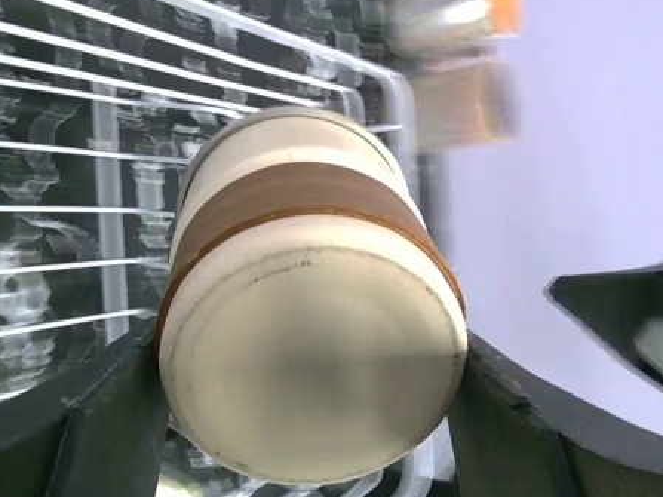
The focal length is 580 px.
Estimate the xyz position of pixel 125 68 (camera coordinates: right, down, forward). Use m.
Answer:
(-0.130, -0.113, 0.363)

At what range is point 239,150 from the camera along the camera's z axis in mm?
144

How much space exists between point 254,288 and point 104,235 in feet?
0.891

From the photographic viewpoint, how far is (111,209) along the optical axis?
351mm

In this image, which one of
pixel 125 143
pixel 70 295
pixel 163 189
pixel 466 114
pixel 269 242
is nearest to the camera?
pixel 269 242

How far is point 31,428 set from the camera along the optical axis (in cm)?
7.5

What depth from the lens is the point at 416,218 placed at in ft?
0.420

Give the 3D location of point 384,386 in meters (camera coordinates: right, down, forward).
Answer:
(0.011, 0.028, 0.116)

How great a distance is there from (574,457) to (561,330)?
764 mm

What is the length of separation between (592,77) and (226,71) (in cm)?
49.7

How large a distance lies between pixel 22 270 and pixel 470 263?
0.642 m

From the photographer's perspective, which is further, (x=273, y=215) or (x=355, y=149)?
(x=355, y=149)

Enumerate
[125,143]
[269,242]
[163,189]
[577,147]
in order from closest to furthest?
[269,242]
[125,143]
[163,189]
[577,147]

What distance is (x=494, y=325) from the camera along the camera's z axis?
0.825 m

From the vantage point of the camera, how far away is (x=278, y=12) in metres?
0.499

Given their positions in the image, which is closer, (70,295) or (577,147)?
(70,295)

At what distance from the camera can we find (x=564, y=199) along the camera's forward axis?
75.5 cm

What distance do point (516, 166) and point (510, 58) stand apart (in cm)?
14.3

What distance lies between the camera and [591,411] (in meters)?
0.089

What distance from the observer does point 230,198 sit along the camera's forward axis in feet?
0.397

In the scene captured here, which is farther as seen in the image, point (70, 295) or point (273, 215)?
point (70, 295)

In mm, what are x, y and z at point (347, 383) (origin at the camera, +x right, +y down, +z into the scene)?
(3, 27, 114)

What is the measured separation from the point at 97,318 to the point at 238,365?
0.260 metres
